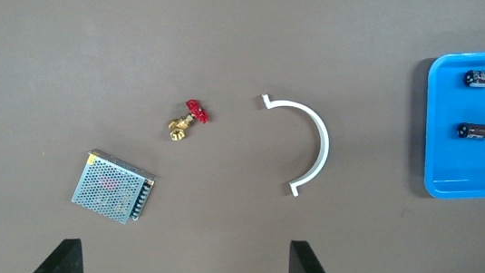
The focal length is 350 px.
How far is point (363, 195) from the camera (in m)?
0.677
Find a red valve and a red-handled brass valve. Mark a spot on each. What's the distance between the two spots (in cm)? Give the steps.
Red valve: pixel (199, 113), depth ≈ 61.8 cm
Red-handled brass valve: pixel (178, 125), depth ≈ 63.7 cm
Difference across the image ≈ 4.5 cm
Depth difference = 63.7 − 61.8 = 1.9 cm
Straight-line distance = √(difference across the image² + depth difference²) = √(4.5² + 1.9²) = 4.9 cm
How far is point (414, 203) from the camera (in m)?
0.678
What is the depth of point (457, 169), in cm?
66.6
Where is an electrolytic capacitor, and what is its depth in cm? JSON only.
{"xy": [465, 130], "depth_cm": 63.4}
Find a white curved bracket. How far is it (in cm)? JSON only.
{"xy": [270, 104], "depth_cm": 63.3}
